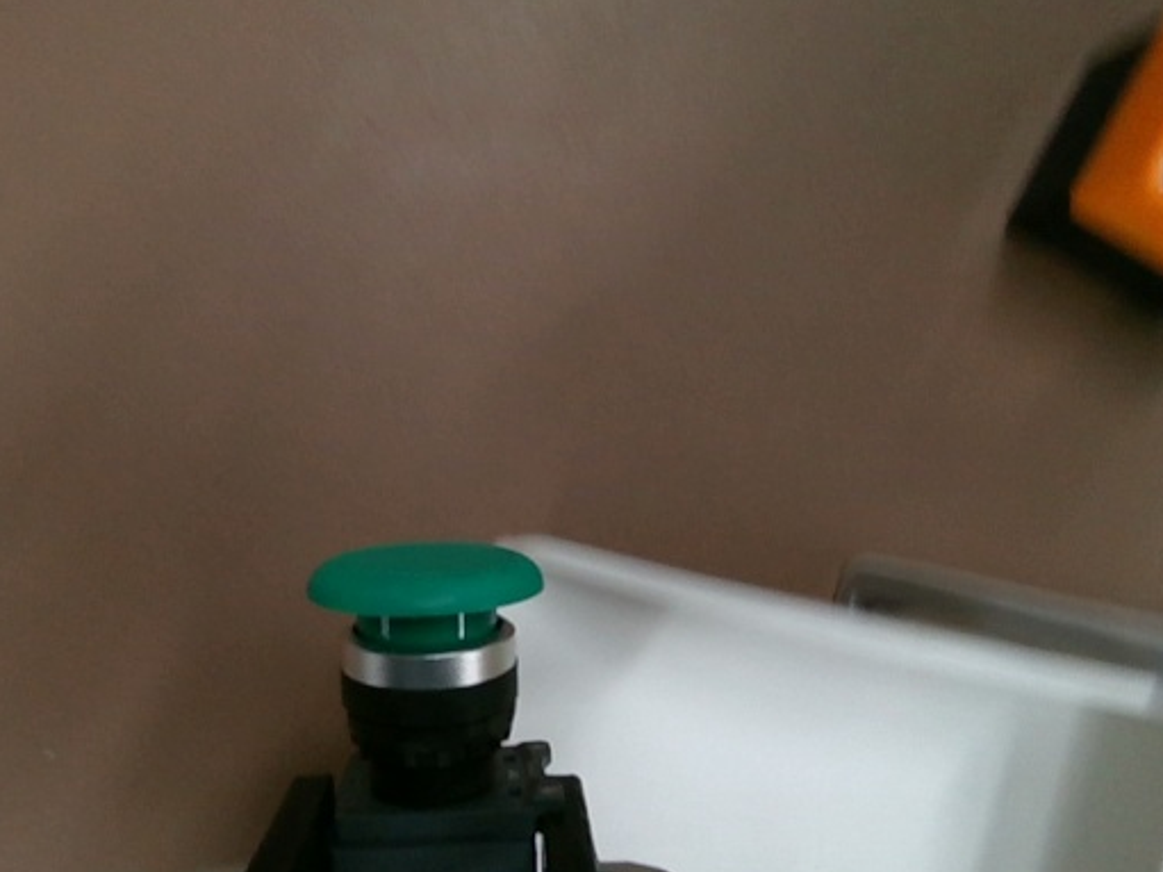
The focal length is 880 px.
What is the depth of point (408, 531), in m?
0.31
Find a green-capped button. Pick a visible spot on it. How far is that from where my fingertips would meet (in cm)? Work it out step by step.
Where the fingertips would meet: at (434, 820), depth ≈ 16.4 cm
Green-capped button: at (419, 597), depth ≈ 13.6 cm
Forward = object depth − fingertip depth = 13.6 − 16.4 = -2.8 cm
Right of the fingertips ≈ 0.0 cm
Down from the fingertips ≈ -4.5 cm
Total distance = √(forward² + right² + down²) = √((-2.8)² + 0.0² + (-4.5)²) = 5.3 cm
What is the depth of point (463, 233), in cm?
30.1
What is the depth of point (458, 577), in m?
0.14
